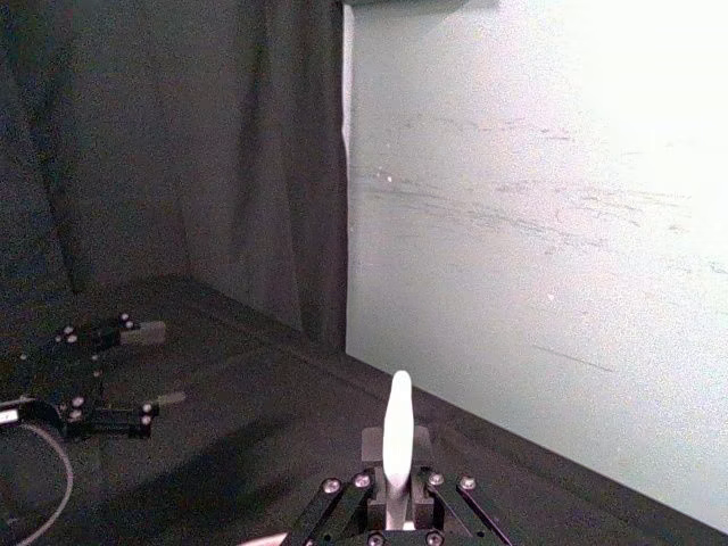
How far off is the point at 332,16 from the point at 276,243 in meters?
0.427

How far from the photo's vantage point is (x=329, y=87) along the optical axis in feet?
2.660

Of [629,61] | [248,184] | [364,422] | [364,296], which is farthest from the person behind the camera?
[364,296]

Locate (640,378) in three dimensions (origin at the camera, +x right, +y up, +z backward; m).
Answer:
(0.406, -0.153, -0.649)

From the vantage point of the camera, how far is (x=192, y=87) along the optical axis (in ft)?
2.408

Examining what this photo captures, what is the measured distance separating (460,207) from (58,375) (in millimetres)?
619

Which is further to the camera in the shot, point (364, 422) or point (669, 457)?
point (669, 457)

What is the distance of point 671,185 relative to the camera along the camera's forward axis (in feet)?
1.869

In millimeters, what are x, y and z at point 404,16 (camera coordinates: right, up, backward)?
(69, 429, -741)

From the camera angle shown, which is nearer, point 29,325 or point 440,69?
point 29,325

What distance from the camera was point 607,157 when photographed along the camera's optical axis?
1.994 feet

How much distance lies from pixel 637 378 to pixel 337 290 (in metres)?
0.551

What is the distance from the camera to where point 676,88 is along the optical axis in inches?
21.37

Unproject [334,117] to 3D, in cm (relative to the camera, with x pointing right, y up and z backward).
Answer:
(-5.2, 29.0, -83.0)

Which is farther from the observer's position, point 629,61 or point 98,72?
point 98,72

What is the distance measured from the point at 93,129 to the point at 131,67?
110 mm

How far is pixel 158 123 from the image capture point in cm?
72.9

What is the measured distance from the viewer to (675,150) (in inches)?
22.01

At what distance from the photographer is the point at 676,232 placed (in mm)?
579

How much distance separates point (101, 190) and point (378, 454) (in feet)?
2.420

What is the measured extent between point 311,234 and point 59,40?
0.492 m

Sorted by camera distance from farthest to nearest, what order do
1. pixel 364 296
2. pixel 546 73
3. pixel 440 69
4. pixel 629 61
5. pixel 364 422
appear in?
pixel 364 296 > pixel 440 69 > pixel 546 73 > pixel 629 61 > pixel 364 422

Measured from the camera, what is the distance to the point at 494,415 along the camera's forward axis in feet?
2.706
